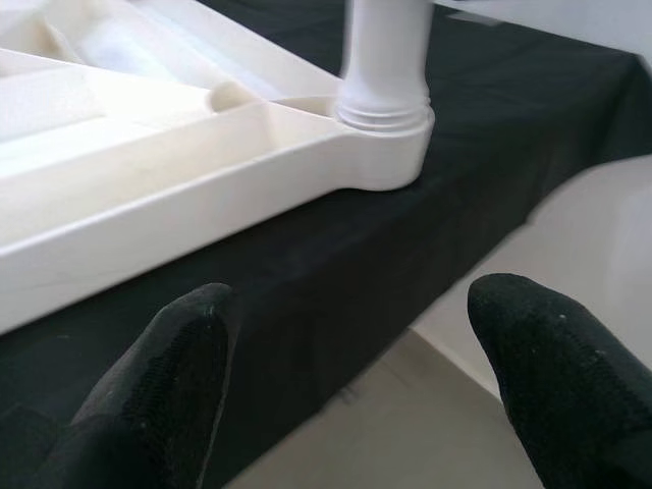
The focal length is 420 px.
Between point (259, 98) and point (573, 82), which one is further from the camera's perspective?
point (573, 82)

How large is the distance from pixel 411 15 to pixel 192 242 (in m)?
0.15

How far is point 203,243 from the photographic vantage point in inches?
8.33

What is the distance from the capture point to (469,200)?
275 mm

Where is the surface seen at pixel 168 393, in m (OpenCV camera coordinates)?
(-0.025, 0.023, 0.064)

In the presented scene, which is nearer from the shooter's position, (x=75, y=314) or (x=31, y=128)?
(x=75, y=314)

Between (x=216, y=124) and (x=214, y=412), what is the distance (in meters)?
0.19

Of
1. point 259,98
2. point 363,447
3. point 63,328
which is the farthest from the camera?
point 363,447

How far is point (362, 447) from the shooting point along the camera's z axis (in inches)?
31.79

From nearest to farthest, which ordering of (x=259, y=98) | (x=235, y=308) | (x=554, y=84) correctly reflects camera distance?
1. (x=235, y=308)
2. (x=259, y=98)
3. (x=554, y=84)

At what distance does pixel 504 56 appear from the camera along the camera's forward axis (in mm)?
442

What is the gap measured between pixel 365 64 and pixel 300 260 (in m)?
0.11

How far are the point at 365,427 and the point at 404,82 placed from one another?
2.491ft

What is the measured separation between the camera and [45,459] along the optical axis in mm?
56

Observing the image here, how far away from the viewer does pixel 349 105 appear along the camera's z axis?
0.23 metres

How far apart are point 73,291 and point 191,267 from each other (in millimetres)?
51

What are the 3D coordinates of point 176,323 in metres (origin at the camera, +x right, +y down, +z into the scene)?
(-0.028, 0.014, 0.075)

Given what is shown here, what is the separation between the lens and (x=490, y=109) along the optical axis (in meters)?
0.35

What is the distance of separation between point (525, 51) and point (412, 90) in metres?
0.31

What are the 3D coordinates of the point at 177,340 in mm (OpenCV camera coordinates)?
(-26, 16, 71)

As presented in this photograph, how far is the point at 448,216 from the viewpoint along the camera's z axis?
26.2 centimetres

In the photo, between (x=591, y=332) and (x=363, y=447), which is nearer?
(x=591, y=332)

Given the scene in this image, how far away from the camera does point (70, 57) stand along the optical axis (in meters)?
0.31
